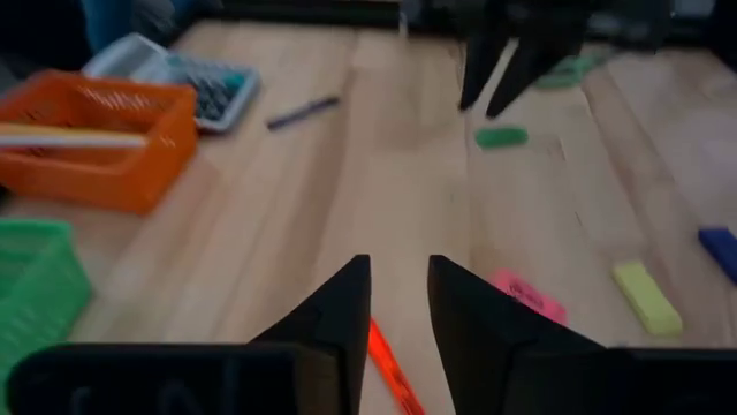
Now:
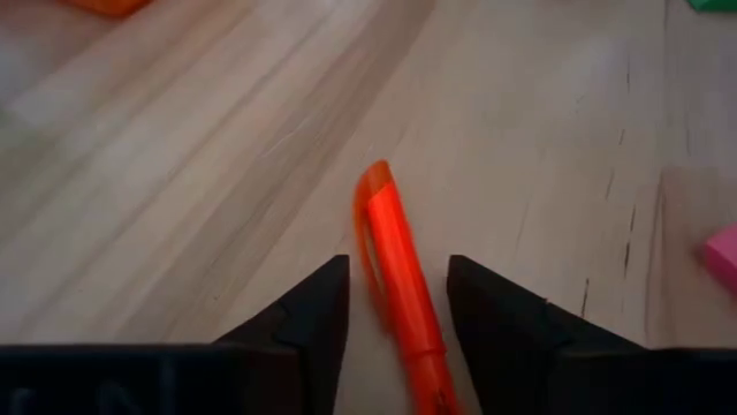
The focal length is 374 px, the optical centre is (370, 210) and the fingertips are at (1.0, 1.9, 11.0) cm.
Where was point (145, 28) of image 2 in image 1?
[166, 217]
